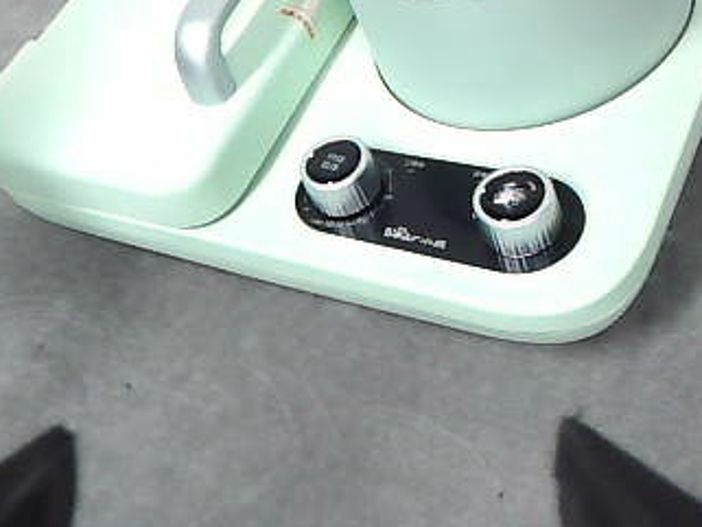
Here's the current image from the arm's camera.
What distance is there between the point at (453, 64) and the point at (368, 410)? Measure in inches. Just about 6.2 in.
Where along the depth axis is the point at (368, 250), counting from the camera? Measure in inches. The camera is 16.9 in from the point at (368, 250).
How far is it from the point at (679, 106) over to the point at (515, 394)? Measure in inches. Just about 5.6 in.
